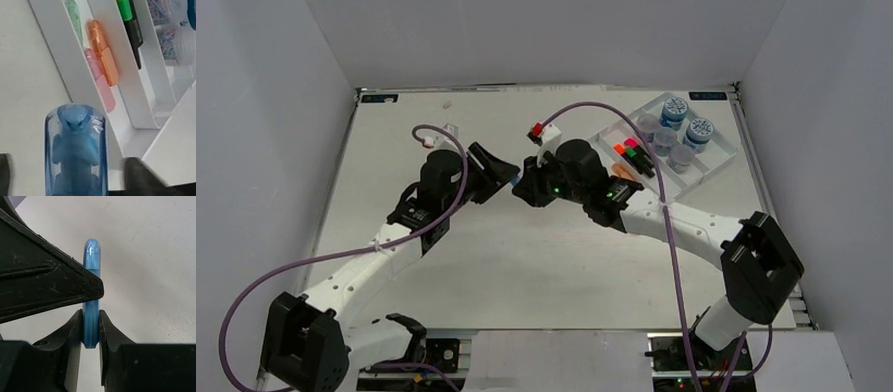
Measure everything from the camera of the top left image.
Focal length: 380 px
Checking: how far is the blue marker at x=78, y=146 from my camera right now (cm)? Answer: 13.3 centimeters.
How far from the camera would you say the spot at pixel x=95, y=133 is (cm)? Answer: 13.4 centimeters.
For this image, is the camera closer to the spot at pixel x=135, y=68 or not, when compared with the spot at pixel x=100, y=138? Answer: No.
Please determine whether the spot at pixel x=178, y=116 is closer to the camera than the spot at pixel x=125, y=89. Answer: No.
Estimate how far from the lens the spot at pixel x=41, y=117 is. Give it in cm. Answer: 40.7 centimeters.
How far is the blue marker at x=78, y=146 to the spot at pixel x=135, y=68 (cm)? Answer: 37.0 centimeters.
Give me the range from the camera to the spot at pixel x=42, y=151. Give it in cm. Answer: 40.4 centimeters.
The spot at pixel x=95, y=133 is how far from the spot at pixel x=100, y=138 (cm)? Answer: 0.4 centimeters.
